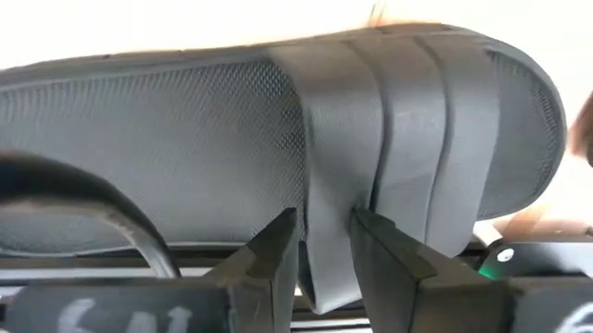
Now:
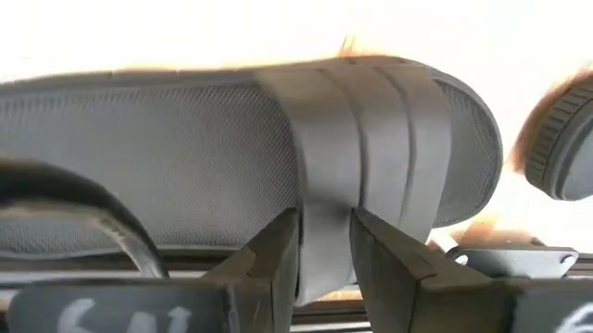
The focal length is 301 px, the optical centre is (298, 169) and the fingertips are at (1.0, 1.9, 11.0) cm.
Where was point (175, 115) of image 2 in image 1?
[181, 100]
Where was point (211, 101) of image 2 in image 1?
[220, 82]
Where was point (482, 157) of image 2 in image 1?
[539, 139]
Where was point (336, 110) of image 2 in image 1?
[360, 88]
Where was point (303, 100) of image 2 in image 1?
[321, 78]
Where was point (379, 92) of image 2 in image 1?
[413, 67]
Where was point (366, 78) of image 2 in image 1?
[399, 50]
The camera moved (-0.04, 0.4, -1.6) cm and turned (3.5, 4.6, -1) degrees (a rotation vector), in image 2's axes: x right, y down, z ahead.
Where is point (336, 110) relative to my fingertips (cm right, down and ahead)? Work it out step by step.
Same point in image 1: (360, 88)
Lens distortion: small
Corrected for the turn = (360, 88) rotated by (-3.5, -4.6, 1) degrees = (336, 109)
Parallax in y = 109 - 110 = -1 px, too small to triangulate
Estimated depth ≈ 11.4 cm
Right of the camera = (x - centre x) * depth / focal length = (336 - 298) * 11.4 / 301 = 1.4 cm
Down from the camera = (y - centre y) * depth / focal length = (110 - 169) * 11.4 / 301 = -2.2 cm
From the fingertips = (right, down, depth) - fingertips = (1.4, -2.2, 11.4) - (1.0, 1.9, 11.0) = (0.4, -4.1, 0.4) cm
Is that point where the fingertips would close? no
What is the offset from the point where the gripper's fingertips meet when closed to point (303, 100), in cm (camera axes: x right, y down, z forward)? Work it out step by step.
Same point in image 1: (321, 78)
Lens distortion: small
Corrected for the turn = (321, 78) rotated by (-3.5, -4.6, 1) degrees = (298, 98)
Parallax in x = 298 - 303 = -5 px, too small to triangulate
Estimated depth ≈ 11.6 cm
Right of the camera = (x - centre x) * depth / focal length = (303 - 298) * 11.6 / 301 = 0.2 cm
Down from the camera = (y - centre y) * depth / focal length = (100 - 169) * 11.6 / 301 = -2.7 cm
From the fingertips = (right, down, depth) - fingertips = (0.2, -2.7, 11.6) - (1.0, 1.9, 11.0) = (-0.8, -4.6, 0.6) cm
Is that point where the fingertips would close? no
